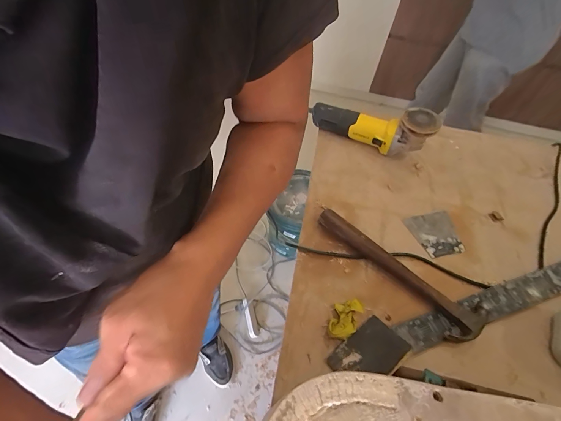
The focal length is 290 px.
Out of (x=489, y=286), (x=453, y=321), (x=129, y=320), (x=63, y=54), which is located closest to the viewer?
(x=63, y=54)

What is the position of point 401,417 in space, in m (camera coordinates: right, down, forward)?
(0.083, 0.143, 0.203)

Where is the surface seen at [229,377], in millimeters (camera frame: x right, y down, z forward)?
(-181, 598, 1052)

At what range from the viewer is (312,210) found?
1.994 feet

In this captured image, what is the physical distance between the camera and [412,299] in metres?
0.504

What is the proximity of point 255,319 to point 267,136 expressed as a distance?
103.7 centimetres

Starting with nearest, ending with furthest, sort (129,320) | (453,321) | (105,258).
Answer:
1. (105,258)
2. (129,320)
3. (453,321)

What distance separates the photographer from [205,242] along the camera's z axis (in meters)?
0.247

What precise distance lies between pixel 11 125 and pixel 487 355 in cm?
63.4

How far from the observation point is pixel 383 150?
696 millimetres

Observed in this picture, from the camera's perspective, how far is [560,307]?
0.501 meters

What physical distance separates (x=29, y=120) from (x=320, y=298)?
0.450 meters

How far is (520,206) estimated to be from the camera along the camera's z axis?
618mm

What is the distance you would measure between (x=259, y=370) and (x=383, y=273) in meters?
0.796

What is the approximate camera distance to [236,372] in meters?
1.088

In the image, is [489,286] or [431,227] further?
[431,227]

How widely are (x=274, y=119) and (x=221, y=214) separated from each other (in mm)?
122

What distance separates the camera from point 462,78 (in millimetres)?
1235

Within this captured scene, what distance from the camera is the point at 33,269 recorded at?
0.179 m

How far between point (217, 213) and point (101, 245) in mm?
97

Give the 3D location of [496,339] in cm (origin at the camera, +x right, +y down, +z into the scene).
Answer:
(35.5, 21.1, 48.4)

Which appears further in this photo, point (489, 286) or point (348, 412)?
point (489, 286)

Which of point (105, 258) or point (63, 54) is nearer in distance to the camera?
point (63, 54)
